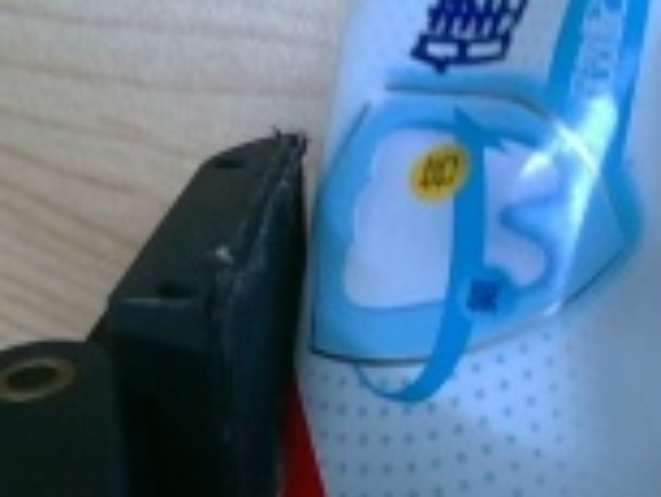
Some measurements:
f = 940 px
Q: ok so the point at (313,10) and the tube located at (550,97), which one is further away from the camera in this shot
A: The point at (313,10).
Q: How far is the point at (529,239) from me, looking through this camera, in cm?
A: 7.2 cm.
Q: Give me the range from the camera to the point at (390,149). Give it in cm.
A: 7.7 cm.
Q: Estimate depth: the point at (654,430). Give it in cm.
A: 7.2 cm.
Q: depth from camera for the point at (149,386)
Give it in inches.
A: 2.8 in.
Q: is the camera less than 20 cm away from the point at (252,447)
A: Yep.
